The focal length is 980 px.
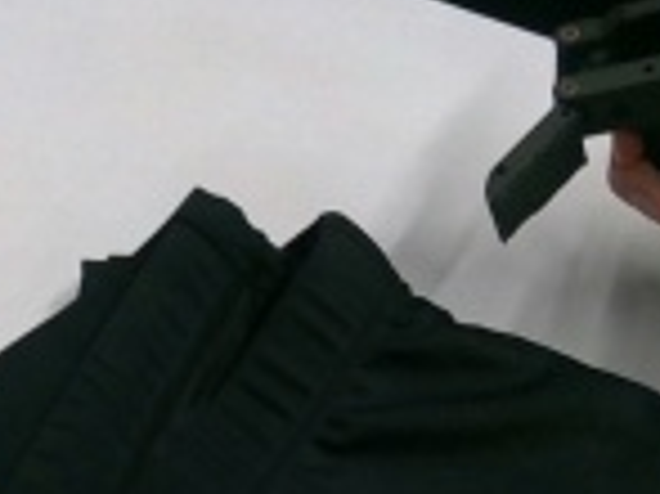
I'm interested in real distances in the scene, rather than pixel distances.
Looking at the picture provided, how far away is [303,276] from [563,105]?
0.106 metres

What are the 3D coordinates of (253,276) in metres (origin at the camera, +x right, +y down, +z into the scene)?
(-0.023, 0.009, 0.283)

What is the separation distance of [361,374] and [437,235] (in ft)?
0.425

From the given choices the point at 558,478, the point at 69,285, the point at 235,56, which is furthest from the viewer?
the point at 235,56

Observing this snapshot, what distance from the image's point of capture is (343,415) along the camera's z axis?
0.837 ft

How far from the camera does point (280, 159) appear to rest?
39.9 cm

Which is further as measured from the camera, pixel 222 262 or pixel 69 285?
pixel 69 285

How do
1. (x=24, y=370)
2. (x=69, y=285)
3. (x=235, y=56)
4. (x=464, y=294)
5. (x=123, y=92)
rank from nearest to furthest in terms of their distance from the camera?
(x=24, y=370)
(x=69, y=285)
(x=464, y=294)
(x=123, y=92)
(x=235, y=56)

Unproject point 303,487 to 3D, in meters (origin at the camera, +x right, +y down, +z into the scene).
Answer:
(-0.007, 0.060, 0.240)

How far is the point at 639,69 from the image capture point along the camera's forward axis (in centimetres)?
31.1

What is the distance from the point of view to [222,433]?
245 mm

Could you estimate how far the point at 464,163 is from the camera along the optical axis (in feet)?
1.414

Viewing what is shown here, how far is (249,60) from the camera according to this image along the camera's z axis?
0.459 m

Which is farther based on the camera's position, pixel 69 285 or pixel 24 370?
pixel 69 285

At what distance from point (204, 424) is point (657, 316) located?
0.199 m

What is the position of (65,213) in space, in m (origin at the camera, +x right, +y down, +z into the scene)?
(-0.093, -0.012, 0.338)

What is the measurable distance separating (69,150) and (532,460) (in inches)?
8.21

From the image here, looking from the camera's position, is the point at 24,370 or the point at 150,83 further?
the point at 150,83

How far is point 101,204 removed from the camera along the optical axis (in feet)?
1.141

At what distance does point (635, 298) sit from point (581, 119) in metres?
0.096

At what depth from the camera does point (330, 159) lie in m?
0.408

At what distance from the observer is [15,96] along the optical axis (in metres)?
0.391

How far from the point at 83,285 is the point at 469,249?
15.8cm
